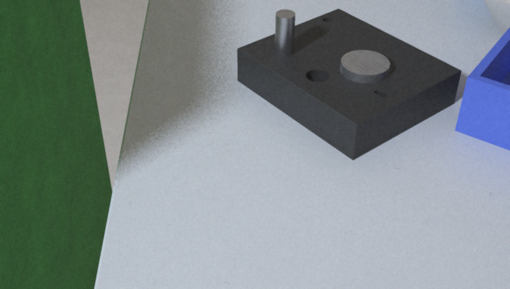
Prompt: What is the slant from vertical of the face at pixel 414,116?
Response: 0 deg

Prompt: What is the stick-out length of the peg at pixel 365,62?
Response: 0.7 centimeters

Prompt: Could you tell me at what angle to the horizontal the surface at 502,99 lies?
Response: 90 deg

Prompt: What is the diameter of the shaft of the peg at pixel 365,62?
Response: 3.8 centimeters

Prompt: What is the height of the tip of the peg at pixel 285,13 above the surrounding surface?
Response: 3.4 centimeters

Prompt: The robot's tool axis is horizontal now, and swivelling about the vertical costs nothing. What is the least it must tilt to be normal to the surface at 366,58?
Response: 90 deg

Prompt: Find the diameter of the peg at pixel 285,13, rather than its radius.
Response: 1.5 centimeters

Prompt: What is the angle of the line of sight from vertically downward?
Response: 52 deg

